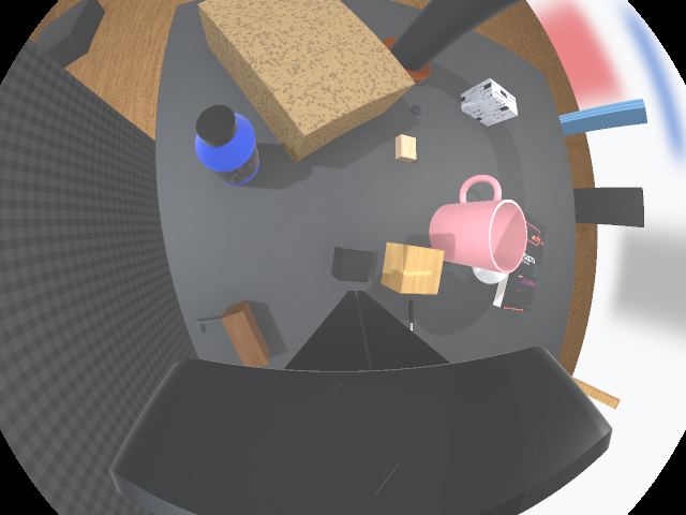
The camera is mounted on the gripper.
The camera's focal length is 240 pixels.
Figure out whether the bottle at (226, 145) or the point at (177, 153) is nearer the camera. Format: JSON
=> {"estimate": "bottle at (226, 145)"}
Which of the cube at (351, 264) and the plug at (411, 313) is at the front, depth-wise? Format: JSON
=> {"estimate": "cube"}
Please tell me the depth of the point at (479, 78) as seen from the camera. Answer in inches. Format: JSON
=> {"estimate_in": 13.1}
Depth reading at the hex key at (206, 321)? Answer in inches. Format: JSON
=> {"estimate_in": 9.8}
What's the z-distance of the mug at (473, 231) from the camera? Answer in inches. Format: JSON
=> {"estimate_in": 9.6}
In this picture, how far from the camera is the point at (83, 261)? Answer in inches. Format: JSON
=> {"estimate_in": 10.9}
between the point at (459, 285) and the block at (245, 335) which is further from camera
Format: JSON
=> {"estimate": "point at (459, 285)"}
Determine whether the point at (179, 247) is positioned at a distance of less than 4 in from the camera. Format: JSON
=> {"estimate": false}
